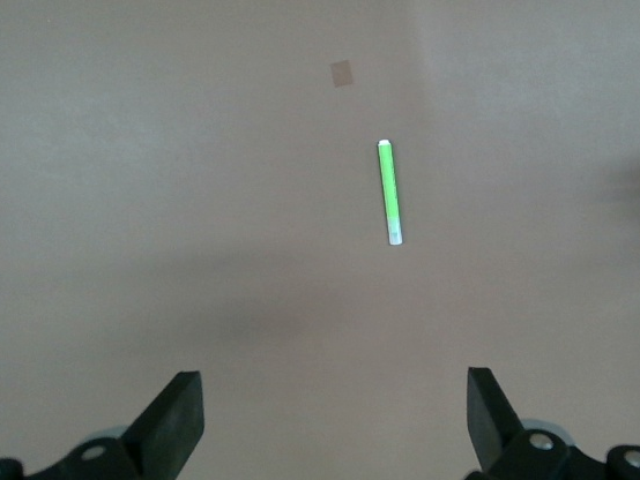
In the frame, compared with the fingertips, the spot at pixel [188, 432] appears lower.
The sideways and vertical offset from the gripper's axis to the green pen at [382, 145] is 3.2 cm right and 10.5 cm up.
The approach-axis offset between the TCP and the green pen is 40.6 cm.
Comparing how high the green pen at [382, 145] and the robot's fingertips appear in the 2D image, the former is higher.
